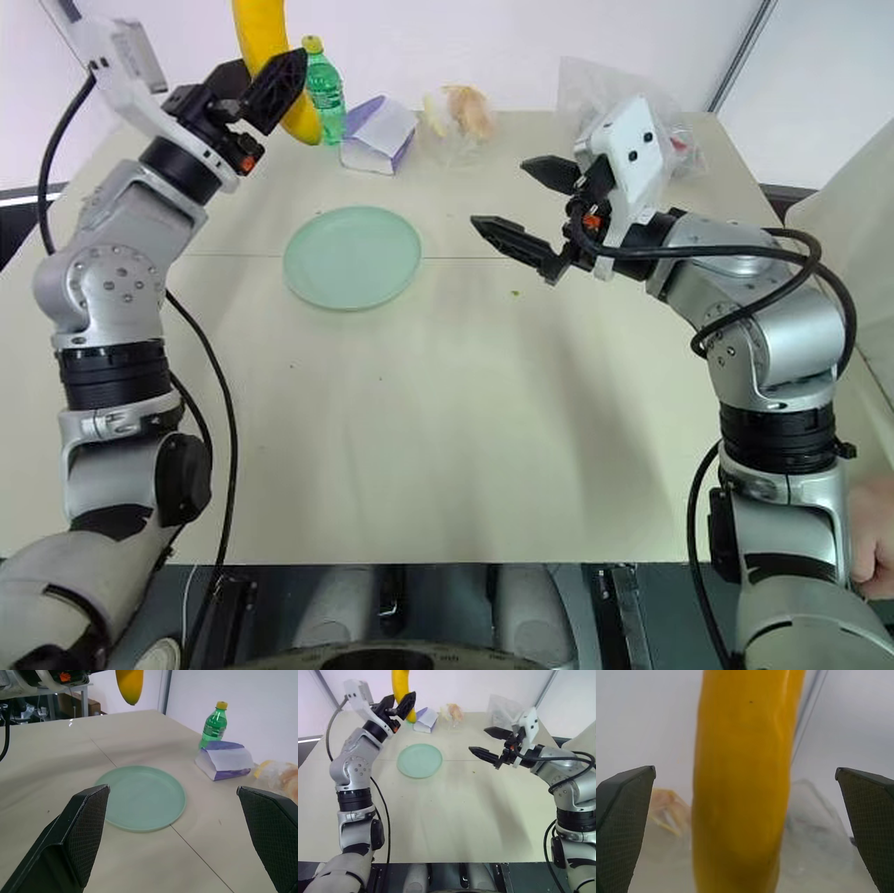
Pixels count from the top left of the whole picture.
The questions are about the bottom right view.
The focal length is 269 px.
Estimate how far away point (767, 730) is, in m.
0.085
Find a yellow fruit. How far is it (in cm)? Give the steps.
Position in the image: (745, 760)
Endpoints: (695, 742), (791, 757)
Size in pixels = sqrt((791 - 695)^2 + (757 - 742)^2) = 97 px
Physical size: about 3.3 cm
Distance from the camera = focal length * physical size / size in pixels = 269 * 3.3 / 97 = 9.2 cm
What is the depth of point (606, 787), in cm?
7.7
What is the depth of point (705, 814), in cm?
8.8
